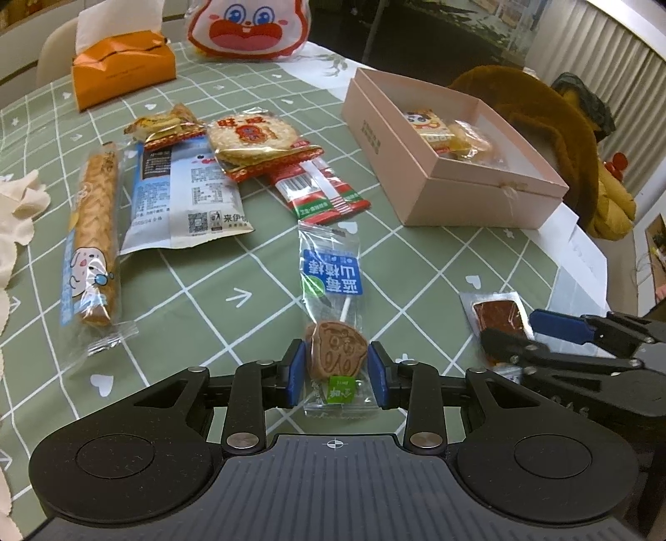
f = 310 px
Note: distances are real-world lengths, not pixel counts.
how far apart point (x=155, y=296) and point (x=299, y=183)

13.8 cm

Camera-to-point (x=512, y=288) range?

24.0 cm

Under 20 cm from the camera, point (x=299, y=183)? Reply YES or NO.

NO

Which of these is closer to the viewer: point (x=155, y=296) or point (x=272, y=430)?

Point (x=272, y=430)

